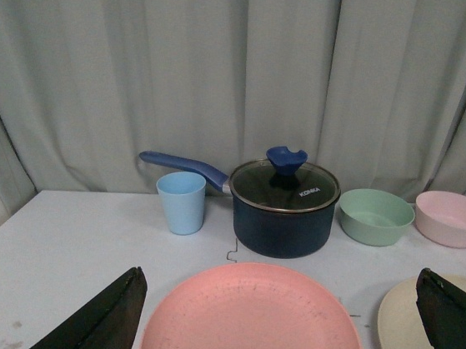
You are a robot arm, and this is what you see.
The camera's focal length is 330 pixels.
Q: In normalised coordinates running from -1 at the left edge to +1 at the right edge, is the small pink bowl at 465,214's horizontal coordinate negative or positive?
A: Positive.
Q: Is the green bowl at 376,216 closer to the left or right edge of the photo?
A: Right.
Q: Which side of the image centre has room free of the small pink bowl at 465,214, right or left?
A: Left.
